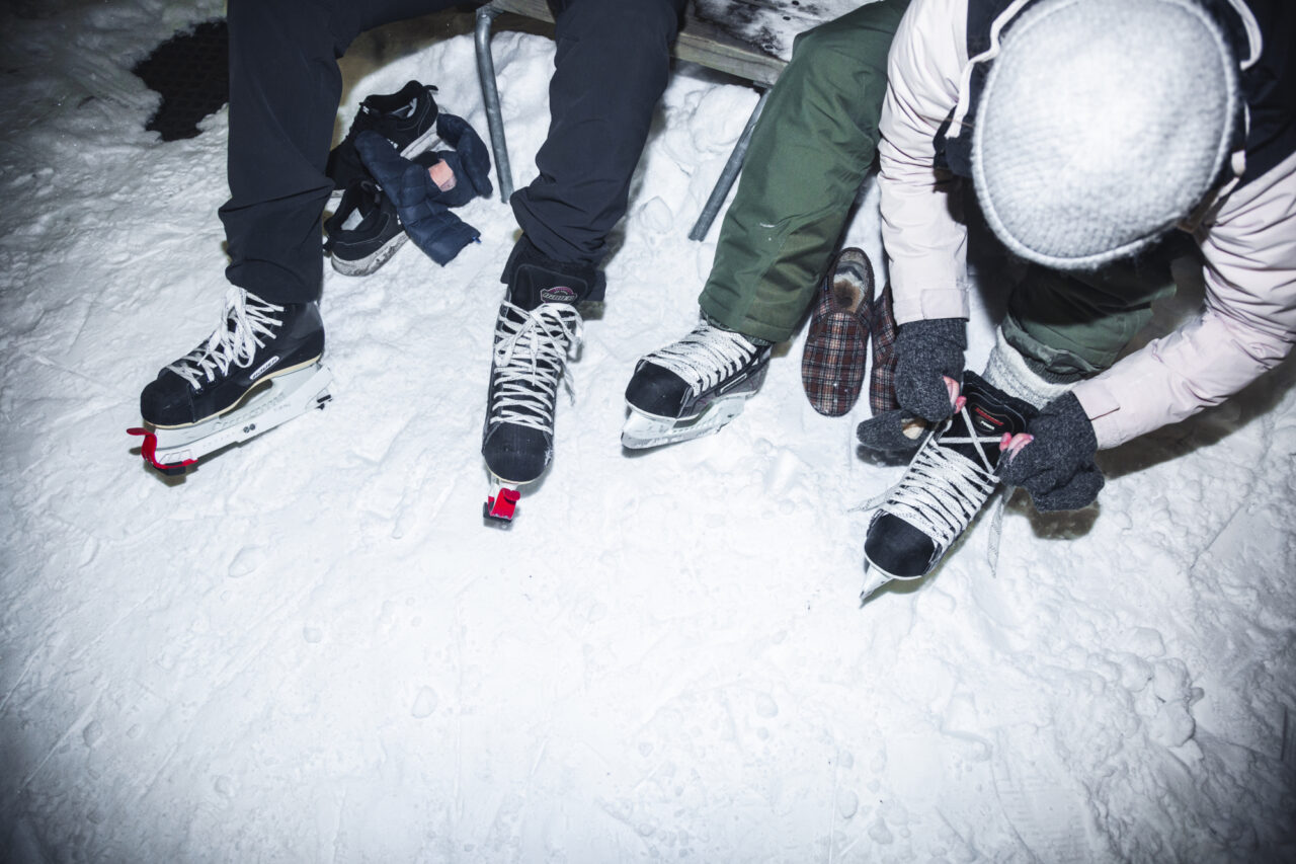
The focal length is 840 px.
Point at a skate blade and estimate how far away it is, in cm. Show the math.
Location: (236, 420)
Edge pixels: (146, 460), (332, 377)
Apparent size = √((332 - 146)² + (460 - 377)²) = 204 px
True size ≈ 27.3 cm
Distance = focal length × true size / apparent size = 840 × 27.3 / 204 = 112.4 cm
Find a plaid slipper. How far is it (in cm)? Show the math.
Location: (838, 335)
Edge pixels: (827, 415), (853, 248)
Apparent size = √((853 - 827)² + (415 - 248)²) = 169 px
True size ≈ 23.7 cm
Distance = focal length × true size / apparent size = 840 × 23.7 / 169 = 117.8 cm
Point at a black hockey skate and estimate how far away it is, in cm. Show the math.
Location: (529, 370)
Edge pixels: (500, 518), (550, 261)
Apparent size = √((550 - 500)² + (518 - 261)²) = 262 px
True size ≈ 34.0 cm
Distance = focal length × true size / apparent size = 840 × 34.0 / 262 = 109.0 cm
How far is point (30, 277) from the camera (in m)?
1.290
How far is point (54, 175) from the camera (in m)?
1.401
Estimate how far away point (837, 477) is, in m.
1.133
